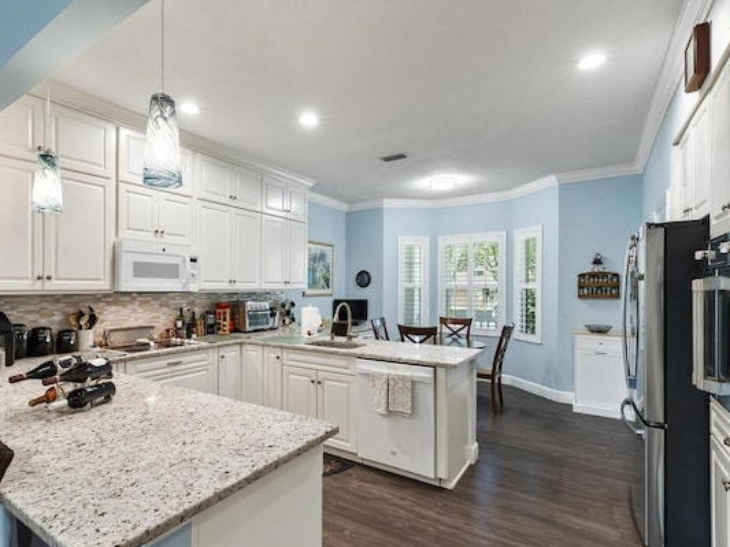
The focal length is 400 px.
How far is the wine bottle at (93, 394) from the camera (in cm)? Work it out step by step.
Endpoints: (66, 401), (116, 389)
Real size ≈ 19.7 cm
Apparent size = sqrt((116 - 66)^2 + (401 - 389)^2) = 51 px
Distance = focal length * real size / apparent size = 400 * 19.7 / 51 = 154.5 cm
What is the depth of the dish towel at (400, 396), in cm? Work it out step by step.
Endpoints: (400, 373), (400, 414)
Real size ≈ 28.9 cm
Apparent size = 414 - 373 = 41 px
Distance = focal length * real size / apparent size = 400 * 28.9 / 41 = 282.0 cm
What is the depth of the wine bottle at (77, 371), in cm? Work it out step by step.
Endpoints: (42, 380), (112, 367)
Real size ≈ 28.0 cm
Apparent size = sqrt((112 - 42)^2 + (380 - 367)^2) = 71 px
Distance = focal length * real size / apparent size = 400 * 28.0 / 71 = 157.7 cm
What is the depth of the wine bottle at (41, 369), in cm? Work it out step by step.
Endpoints: (11, 383), (81, 355)
Real size ≈ 31.2 cm
Apparent size = sqrt((81 - 11)^2 + (383 - 355)^2) = 75 px
Distance = focal length * real size / apparent size = 400 * 31.2 / 75 = 166.4 cm
